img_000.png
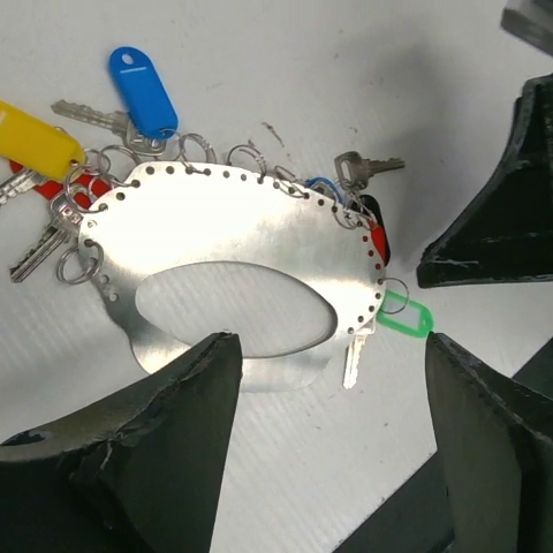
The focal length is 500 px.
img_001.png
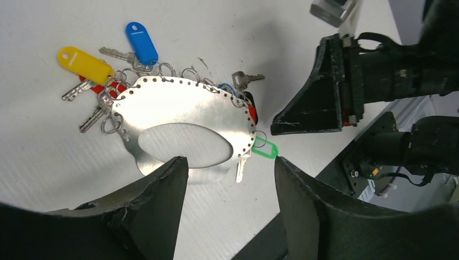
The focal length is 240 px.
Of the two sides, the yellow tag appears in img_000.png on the left.
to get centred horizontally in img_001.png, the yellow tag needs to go right.
